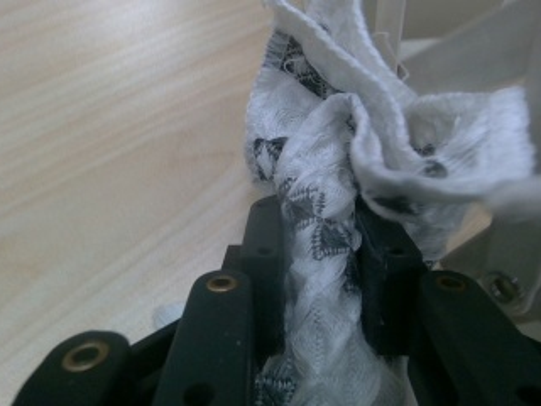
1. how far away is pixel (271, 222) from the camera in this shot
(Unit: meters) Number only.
0.091
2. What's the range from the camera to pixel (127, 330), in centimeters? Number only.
12.2
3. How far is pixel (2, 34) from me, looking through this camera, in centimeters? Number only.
17.6
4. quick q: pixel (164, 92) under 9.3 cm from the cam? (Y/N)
N
